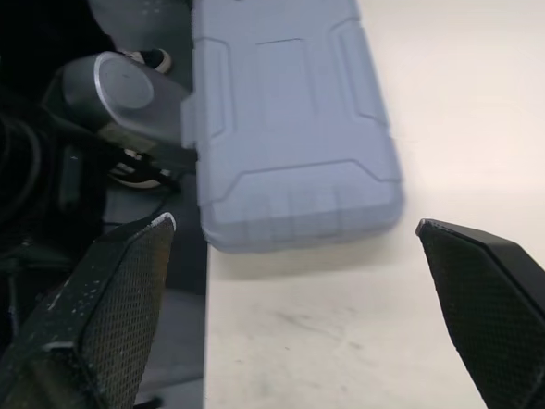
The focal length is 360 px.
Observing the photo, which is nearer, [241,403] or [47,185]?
[241,403]

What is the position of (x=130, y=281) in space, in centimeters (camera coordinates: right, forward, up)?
(-2.8, 7.1, -1.5)

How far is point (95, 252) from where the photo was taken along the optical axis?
2.75 inches

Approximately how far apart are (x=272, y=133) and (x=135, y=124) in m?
0.213

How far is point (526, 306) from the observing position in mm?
62

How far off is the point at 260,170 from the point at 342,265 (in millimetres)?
76

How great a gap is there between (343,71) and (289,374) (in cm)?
18.1

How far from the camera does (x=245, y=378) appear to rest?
0.209m

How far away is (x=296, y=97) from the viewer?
0.215 meters

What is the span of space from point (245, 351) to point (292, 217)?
8.5 centimetres

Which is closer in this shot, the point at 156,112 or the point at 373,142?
the point at 373,142

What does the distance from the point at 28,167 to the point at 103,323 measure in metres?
0.250

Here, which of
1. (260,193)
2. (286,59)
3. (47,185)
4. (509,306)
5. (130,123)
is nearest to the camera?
(509,306)

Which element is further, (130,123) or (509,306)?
(130,123)

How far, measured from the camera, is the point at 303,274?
0.729 feet

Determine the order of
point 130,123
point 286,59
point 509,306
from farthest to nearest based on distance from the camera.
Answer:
point 130,123 → point 286,59 → point 509,306

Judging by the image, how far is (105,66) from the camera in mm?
351

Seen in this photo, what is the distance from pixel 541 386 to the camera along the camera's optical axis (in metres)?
0.060

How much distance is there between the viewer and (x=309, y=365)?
0.208 metres

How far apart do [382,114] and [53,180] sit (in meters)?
0.248

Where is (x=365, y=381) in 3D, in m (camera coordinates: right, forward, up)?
(0.051, 0.201, -0.099)

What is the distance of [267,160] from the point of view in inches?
8.05

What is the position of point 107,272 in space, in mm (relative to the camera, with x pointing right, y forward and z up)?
(-30, 65, -12)
